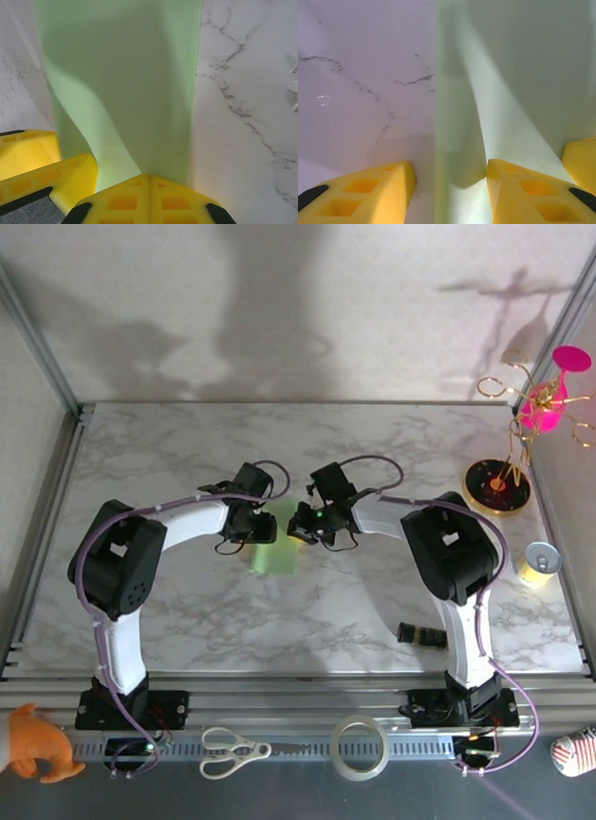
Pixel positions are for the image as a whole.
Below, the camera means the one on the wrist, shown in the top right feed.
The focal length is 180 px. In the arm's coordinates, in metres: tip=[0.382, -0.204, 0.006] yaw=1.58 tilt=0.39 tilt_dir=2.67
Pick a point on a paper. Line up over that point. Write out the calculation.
Paper: at (507, 70)
Going straight down, the gripper lands at: (448, 168)
Error right in the picture ≈ 0.027 m
Error up in the picture ≈ 0.050 m
Picture right, in the arm's axes = (cos(yaw), sin(yaw)) = (cos(1.58), sin(1.58)) = (-0.009, 1.000)
Picture up, in the arm's axes = (-sin(yaw), cos(yaw)) = (-1.000, -0.009)
Move = error right × picture right + error up × picture up = 0.027 × (-0.009, 1.000) + 0.050 × (-1.000, -0.009) = (-0.050, 0.027) m
Goal = tip + move = (0.382, -0.204) + (-0.050, 0.027) = (0.332, -0.177) m
Distance to move = √((-0.050)² + 0.027²) = 0.057 m
Lined up before the move (within 0.02 m)? 0.057 ≥ 0.02, so no
